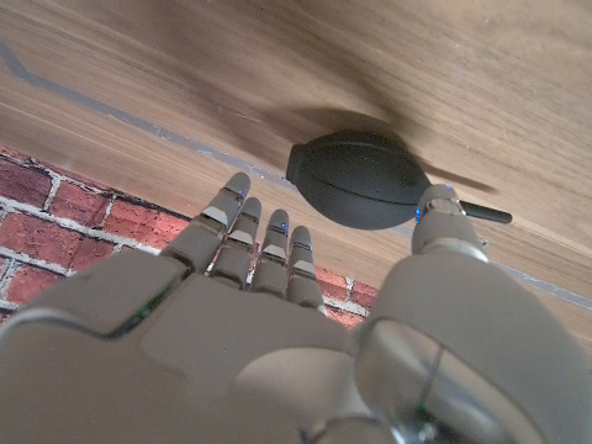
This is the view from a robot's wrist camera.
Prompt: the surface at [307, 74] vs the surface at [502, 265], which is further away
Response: The surface at [502, 265].

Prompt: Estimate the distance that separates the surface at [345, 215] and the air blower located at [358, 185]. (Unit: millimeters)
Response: 19 mm.

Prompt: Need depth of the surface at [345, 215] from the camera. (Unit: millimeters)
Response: 156 mm.

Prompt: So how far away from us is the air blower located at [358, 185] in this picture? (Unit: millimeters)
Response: 145 mm.

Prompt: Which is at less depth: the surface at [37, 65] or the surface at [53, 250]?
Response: The surface at [37, 65].

